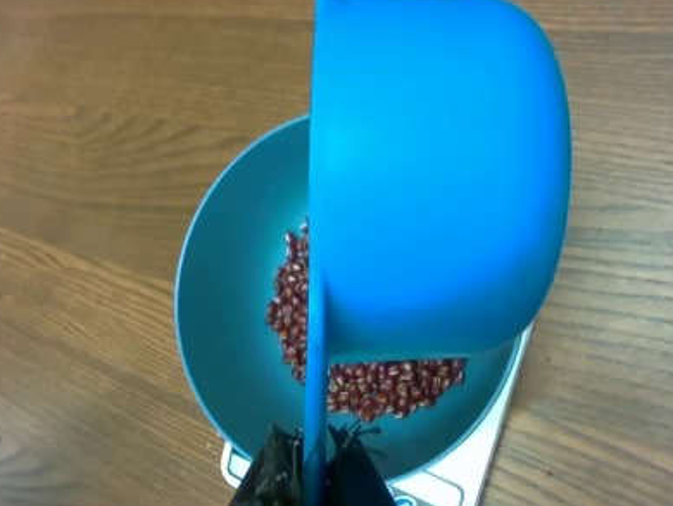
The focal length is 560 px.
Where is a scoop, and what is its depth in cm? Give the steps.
Position in the image: (439, 99)
Edges: (310, 276), (550, 280)
Span in the image = √((550 - 310)² + (280 - 276)²) = 240 px
Physical span ≈ 4.3 cm
Distance = focal length × physical span / span in the image = 560 × 4.3 / 240 = 10.0 cm
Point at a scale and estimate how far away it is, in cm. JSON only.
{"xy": [439, 494], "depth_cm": 29.0}
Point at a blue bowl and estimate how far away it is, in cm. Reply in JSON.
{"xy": [247, 389], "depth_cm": 28.7}
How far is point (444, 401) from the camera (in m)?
0.273
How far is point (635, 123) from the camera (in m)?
0.298
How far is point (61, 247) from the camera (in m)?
0.466
